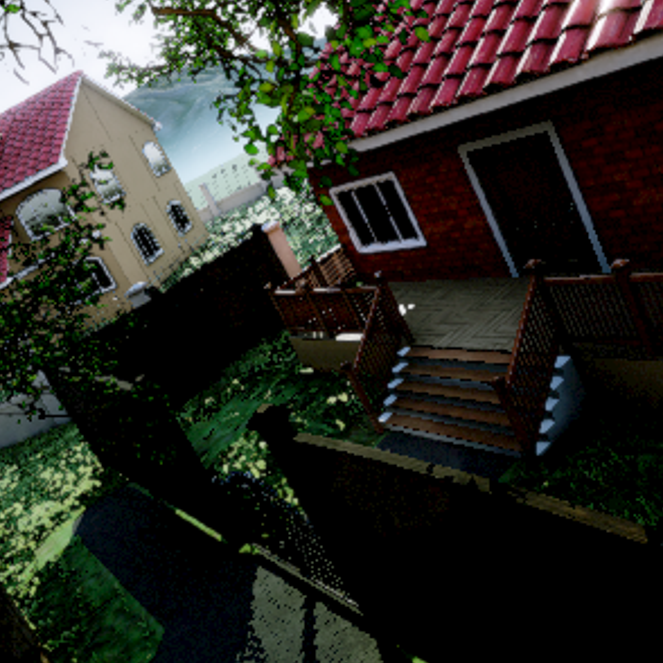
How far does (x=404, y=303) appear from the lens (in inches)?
490

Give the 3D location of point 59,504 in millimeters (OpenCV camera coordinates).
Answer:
(-5276, 3267, 14244)

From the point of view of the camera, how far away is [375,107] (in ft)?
36.3

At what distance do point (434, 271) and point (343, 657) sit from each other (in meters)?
7.12

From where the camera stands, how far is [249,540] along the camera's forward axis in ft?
30.9

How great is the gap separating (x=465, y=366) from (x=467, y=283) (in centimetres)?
264

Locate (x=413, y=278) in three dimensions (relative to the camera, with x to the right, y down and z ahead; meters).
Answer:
(1.50, -1.03, 13.21)

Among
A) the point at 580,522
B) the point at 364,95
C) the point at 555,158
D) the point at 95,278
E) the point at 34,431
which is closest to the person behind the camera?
the point at 580,522

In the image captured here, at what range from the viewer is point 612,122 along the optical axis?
8.49 m

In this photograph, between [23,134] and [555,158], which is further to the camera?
[23,134]

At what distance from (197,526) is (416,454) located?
11.6 feet

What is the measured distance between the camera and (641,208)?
8.88 meters

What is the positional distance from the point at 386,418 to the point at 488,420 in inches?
77.3

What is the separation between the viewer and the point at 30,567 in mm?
12430

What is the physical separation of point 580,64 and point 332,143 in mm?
3618

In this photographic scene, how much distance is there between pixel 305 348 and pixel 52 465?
281 inches

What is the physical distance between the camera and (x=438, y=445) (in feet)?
31.0

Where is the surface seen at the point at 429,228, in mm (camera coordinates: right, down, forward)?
(1646, -1784, 12088)

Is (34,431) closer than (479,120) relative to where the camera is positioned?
No

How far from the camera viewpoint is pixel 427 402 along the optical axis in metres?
10.0

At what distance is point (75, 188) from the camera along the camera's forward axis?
5.00 m

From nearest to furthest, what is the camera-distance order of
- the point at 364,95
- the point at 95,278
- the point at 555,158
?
the point at 555,158
the point at 364,95
the point at 95,278

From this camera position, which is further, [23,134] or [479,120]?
[23,134]
